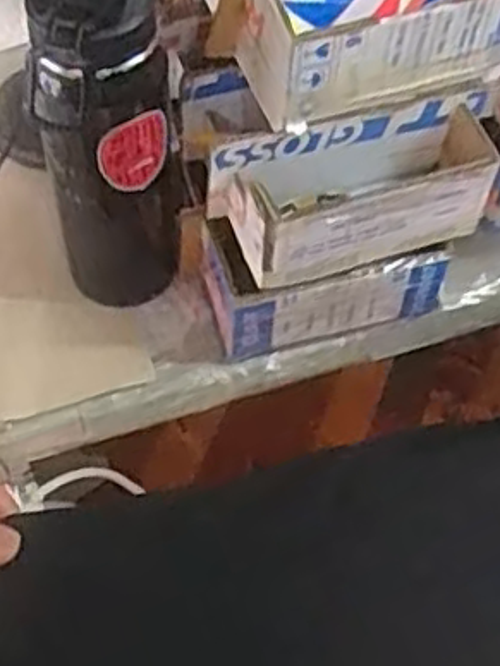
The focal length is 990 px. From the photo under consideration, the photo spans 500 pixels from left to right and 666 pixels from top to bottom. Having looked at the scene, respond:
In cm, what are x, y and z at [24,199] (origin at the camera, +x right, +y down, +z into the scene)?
(-17.5, -10.5, 77.5)

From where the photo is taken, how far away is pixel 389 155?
653 millimetres

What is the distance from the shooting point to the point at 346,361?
2.386ft

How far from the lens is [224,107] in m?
0.642

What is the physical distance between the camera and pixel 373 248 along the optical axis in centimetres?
62.8

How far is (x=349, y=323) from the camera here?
27.15 inches

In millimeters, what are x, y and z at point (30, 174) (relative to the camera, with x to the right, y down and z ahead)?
(-173, -126, 783)

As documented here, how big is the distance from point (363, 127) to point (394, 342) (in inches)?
7.12

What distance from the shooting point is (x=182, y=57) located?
67.4 cm

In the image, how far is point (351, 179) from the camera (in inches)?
25.99

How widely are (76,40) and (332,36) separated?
13.8 cm

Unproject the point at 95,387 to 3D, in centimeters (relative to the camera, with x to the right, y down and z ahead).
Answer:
(-10.5, 3.6, 67.6)

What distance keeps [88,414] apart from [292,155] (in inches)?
8.87

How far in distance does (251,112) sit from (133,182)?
0.328 ft

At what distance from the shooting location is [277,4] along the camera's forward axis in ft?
1.822

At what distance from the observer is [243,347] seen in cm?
67.8

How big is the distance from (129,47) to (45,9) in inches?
1.82
